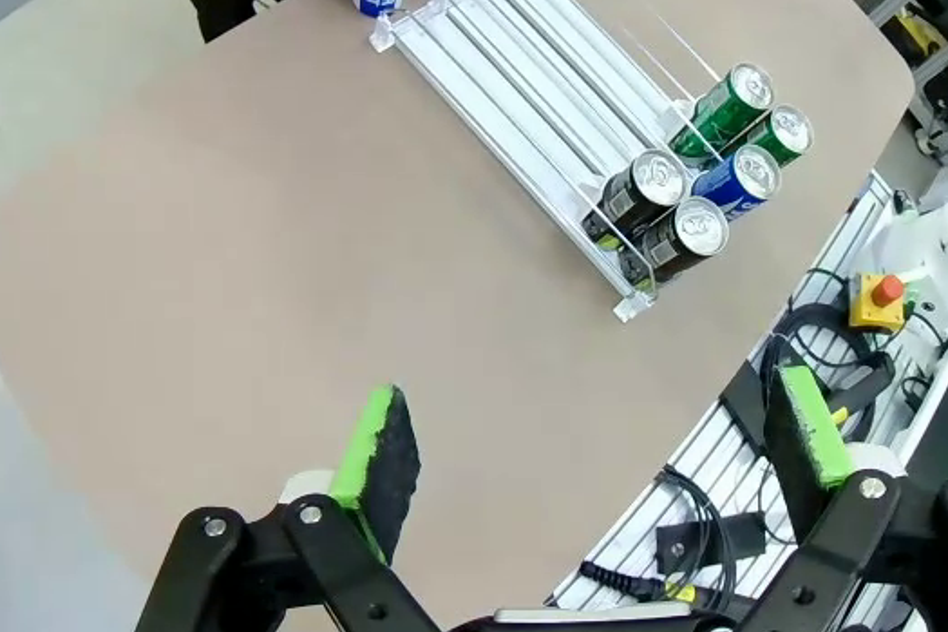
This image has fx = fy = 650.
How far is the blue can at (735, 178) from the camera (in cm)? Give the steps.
Real size: about 5.2 cm
Opposite edges: (722, 159), (756, 207)
Apparent size = sqrt((756 - 722)^2 + (207 - 159)^2) = 59 px
Distance from the camera = focal length * real size / apparent size = 650 * 5.2 / 59 = 57.3 cm
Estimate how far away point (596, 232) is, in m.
0.62
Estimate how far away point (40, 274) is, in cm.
45.1
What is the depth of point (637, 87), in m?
0.72
